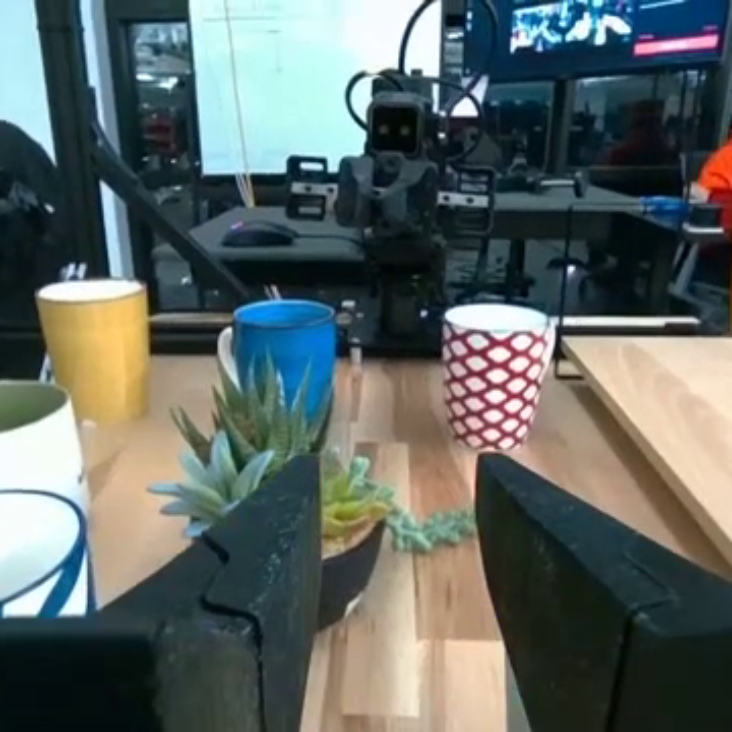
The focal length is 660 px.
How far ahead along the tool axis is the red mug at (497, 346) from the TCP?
374 mm
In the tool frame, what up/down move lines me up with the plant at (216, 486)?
Down by 108 mm
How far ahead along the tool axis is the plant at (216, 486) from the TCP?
178 mm
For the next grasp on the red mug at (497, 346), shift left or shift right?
Right
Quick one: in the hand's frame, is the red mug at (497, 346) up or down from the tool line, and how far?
Down by 104 mm
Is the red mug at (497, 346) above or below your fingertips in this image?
Above
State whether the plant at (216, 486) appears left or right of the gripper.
Left
